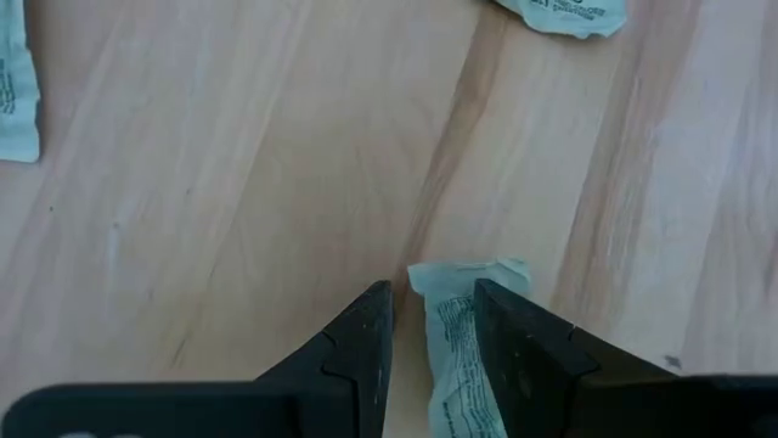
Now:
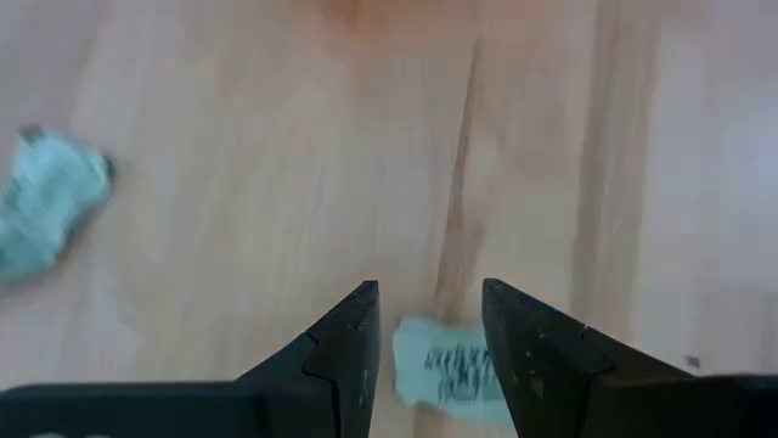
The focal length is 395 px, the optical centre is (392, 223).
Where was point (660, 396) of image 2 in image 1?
on the gripper
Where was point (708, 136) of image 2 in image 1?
out of view
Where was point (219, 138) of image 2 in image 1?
out of view
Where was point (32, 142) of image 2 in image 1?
out of view
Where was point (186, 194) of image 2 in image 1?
out of view
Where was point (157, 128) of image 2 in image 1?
out of view
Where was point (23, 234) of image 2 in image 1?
out of view
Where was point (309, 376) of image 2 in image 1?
on the gripper
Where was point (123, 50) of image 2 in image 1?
out of view
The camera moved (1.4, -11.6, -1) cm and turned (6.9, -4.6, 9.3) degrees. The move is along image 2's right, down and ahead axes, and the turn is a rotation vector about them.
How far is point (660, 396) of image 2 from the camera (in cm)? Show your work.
In image 1: it moves with the camera, so can't triangulate
Depth by eye ≈ 4.5 cm
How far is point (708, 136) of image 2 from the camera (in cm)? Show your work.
In image 1: out of view, so can't triangulate
Depth by eye ≈ 15.3 cm
